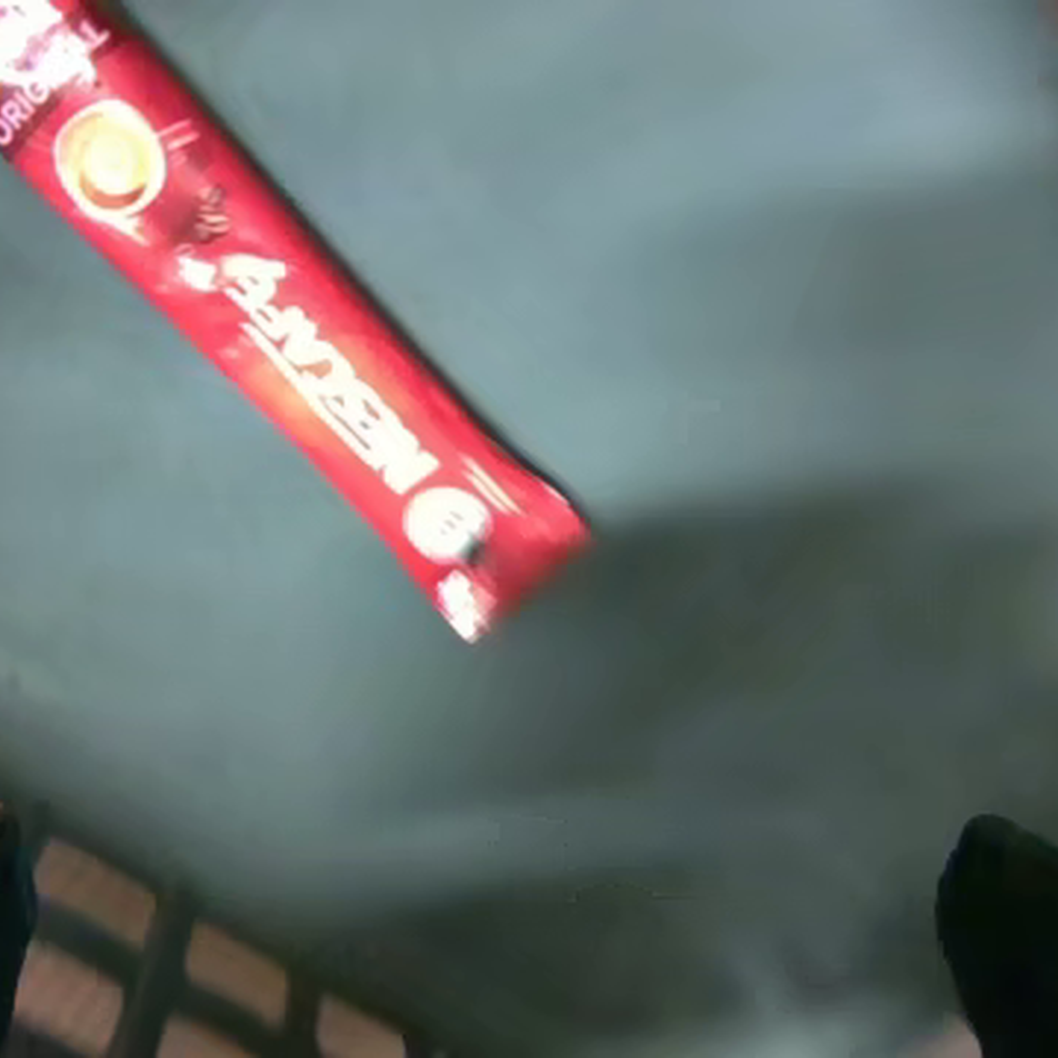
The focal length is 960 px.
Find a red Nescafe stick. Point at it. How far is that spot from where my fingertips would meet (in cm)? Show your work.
Where the fingertips would meet: at (470, 868), depth ≈ 9.5 cm
Red Nescafe stick: at (51, 77), depth ≈ 14.3 cm
Ahead = object depth − fingertip depth = 14.3 − 9.5 = 4.8 cm
Right of the fingertips ≈ -6.4 cm
Down from the fingertips ≈ -10.2 cm
Straight-line distance = √(ahead² + right² + down²) = √(4.8² + (-6.4)² + (-10.2)²) = 13.0 cm
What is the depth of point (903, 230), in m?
0.175
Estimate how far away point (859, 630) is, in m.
0.210
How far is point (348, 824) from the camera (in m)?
0.217
